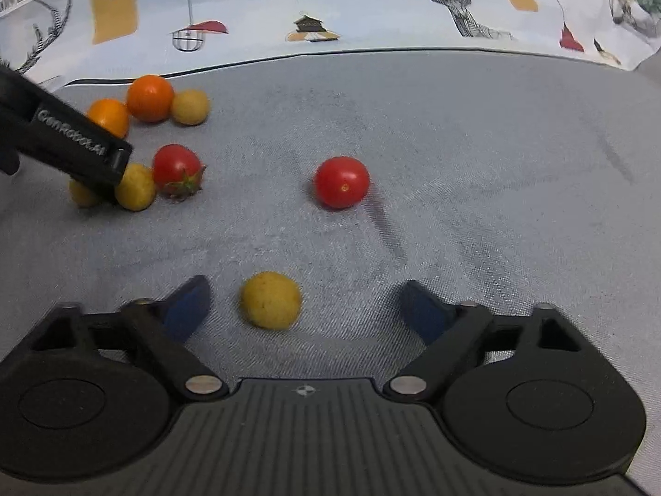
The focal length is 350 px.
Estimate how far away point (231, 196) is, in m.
0.194
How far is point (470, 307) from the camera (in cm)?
8.9
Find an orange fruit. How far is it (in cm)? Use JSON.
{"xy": [149, 94], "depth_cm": 22.5}
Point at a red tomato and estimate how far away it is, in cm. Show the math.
Pixel: (342, 178)
Edge pixels: (314, 182), (369, 182)
Size in pixels = 369 - 314 = 55 px
Actual size ≈ 3.0 cm
Depth = focal length * actual size / size in pixels = 350 * 3.0 / 55 = 19.1 cm
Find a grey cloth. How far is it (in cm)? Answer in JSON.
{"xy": [525, 180], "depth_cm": 21.1}
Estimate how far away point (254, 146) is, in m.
0.224
